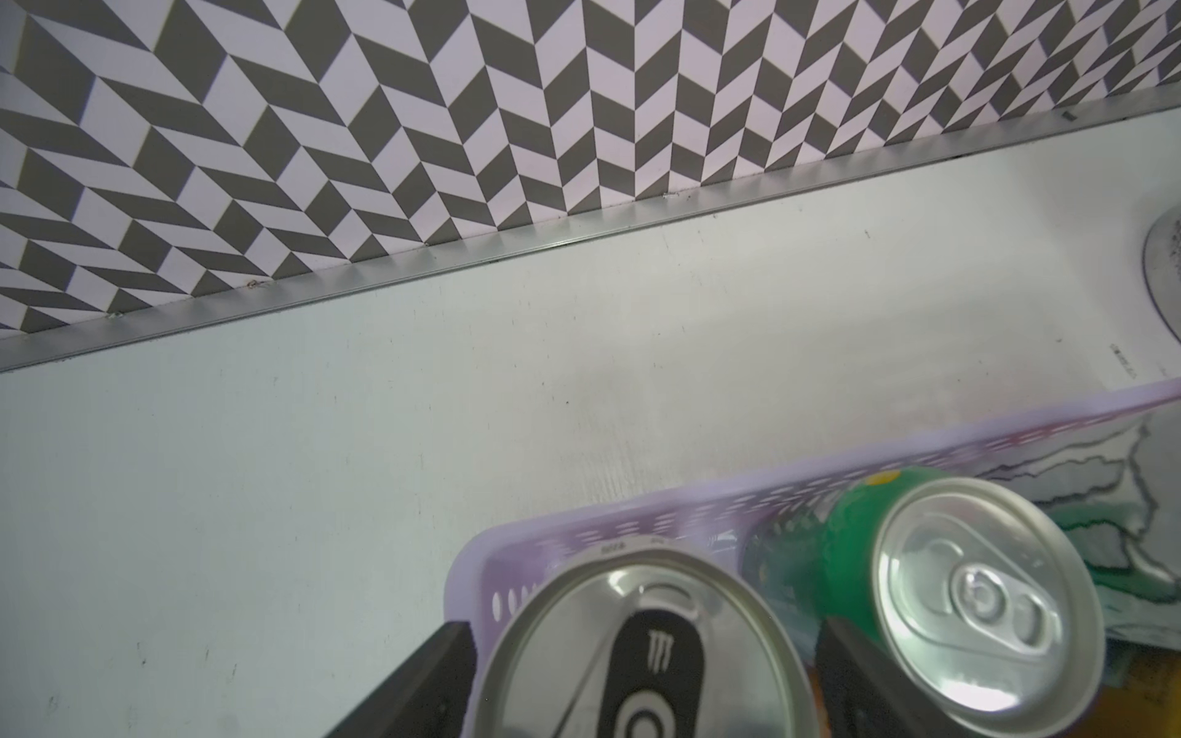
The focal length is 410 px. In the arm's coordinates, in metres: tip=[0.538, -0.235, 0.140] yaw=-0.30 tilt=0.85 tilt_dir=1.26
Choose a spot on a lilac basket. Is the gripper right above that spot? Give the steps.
Lilac basket: pixel (510, 549)
Spot straight below the gripper: (622, 599)
Gap right in the picture ≈ -0.037 m
Gap up in the picture ≈ 0.018 m
Picture right, in the arm's axes = (cos(yaw), sin(yaw)) = (cos(-0.30), sin(-0.30)) = (0.955, -0.296)
Picture up, in the arm's axes = (-sin(yaw), cos(yaw)) = (0.296, 0.955)
Move = gap right × picture right + gap up × picture up = -0.037 × (0.955, -0.296) + 0.018 × (0.296, 0.955) = (-0.030, 0.028) m
New position = tip + move = (0.538, -0.235) + (-0.030, 0.028) = (0.508, -0.207) m
Length of the move = √((-0.030)² + 0.028²) = 0.041 m
Lined up (within 0.02 m)? 0.041 ≥ 0.02, so no
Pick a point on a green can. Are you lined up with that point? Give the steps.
Green can: pixel (924, 555)
Spot straight below the gripper: (622, 599)
Gap right in the picture ≈ 0.074 m
Gap up in the picture ≈ 0.015 m
Picture right, in the arm's axes = (cos(yaw), sin(yaw)) = (cos(-0.30), sin(-0.30)) = (0.955, -0.296)
Picture up, in the arm's axes = (-sin(yaw), cos(yaw)) = (0.296, 0.955)
Move = gap right × picture right + gap up × picture up = 0.074 × (0.955, -0.296) + 0.015 × (0.296, 0.955) = (0.075, -0.008) m
New position = tip + move = (0.538, -0.235) + (0.075, -0.008) = (0.613, -0.243) m
Length of the move = √(0.075² + (-0.008)²) = 0.075 m
Lined up (within 0.02 m)? 0.075 ≥ 0.02, so no
